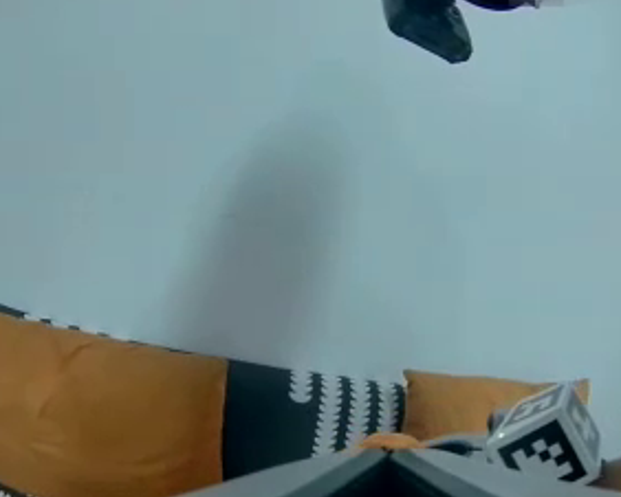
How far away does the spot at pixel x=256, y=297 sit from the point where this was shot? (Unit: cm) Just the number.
66.7
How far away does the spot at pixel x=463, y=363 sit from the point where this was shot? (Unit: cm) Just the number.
72.0
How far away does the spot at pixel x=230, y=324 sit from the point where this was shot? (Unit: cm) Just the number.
67.0
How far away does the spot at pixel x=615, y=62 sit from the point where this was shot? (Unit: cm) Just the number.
63.5
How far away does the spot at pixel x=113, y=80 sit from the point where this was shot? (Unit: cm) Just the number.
58.1
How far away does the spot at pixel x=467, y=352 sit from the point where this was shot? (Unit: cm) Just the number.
71.7
